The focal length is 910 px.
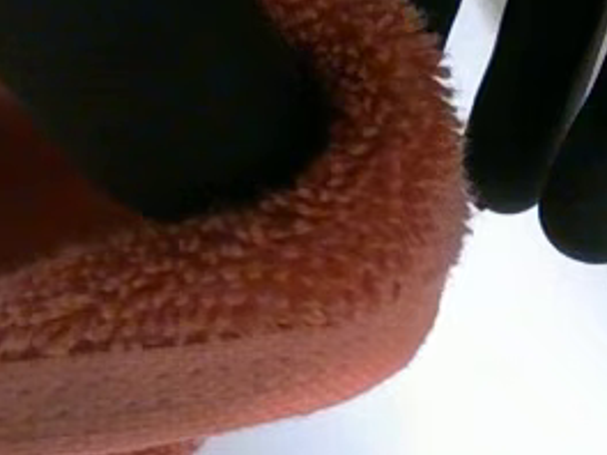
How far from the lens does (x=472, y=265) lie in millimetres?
524

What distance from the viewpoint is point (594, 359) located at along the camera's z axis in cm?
57.8

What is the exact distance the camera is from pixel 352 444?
1.248ft

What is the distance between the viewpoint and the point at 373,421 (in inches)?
15.54

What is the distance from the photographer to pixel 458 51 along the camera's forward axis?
67.8cm

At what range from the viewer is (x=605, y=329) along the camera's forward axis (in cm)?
61.8

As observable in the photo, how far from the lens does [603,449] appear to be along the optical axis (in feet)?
1.726

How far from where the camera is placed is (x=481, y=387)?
0.465m
